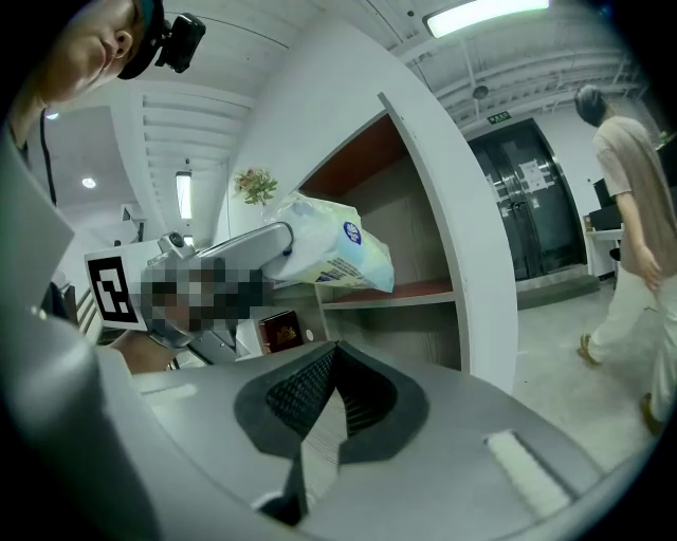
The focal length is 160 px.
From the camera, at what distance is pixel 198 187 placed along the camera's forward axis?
1926mm

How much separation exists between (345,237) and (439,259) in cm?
24.0

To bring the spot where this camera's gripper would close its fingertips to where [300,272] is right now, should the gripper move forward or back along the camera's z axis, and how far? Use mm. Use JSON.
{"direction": "forward", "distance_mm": 28}

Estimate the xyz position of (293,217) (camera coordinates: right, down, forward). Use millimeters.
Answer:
(-43, -47, 143)

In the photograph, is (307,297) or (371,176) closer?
(371,176)

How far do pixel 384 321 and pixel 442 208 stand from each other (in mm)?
299

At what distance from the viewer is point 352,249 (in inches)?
5.36

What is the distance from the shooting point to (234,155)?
141.7cm

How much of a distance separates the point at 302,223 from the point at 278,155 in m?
0.786

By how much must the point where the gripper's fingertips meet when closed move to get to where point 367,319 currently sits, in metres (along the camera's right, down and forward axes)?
(0.082, 0.087, 0.304)

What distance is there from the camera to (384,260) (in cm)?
18.5

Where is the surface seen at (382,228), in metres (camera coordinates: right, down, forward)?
(0.100, -0.089, 0.359)

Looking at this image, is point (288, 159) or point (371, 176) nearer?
point (371, 176)

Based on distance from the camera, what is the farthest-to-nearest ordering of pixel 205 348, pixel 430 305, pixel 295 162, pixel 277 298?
pixel 277 298, pixel 295 162, pixel 430 305, pixel 205 348

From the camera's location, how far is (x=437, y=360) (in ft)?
0.955

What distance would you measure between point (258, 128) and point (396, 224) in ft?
4.231

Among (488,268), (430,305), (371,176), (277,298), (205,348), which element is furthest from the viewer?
(277,298)

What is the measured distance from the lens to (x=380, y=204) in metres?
0.355

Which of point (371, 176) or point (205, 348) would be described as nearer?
point (205, 348)

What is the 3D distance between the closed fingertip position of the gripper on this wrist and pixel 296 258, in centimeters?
7.5

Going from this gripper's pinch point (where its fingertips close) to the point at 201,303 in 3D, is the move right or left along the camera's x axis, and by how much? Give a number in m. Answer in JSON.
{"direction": "left", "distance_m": 0.109}

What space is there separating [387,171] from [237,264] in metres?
0.361

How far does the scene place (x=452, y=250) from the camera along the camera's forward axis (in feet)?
0.516

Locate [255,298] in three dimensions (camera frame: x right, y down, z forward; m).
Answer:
(-0.091, 0.034, 0.160)

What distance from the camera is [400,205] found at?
0.321m

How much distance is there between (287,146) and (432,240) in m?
0.733

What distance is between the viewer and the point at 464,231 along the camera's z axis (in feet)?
0.797
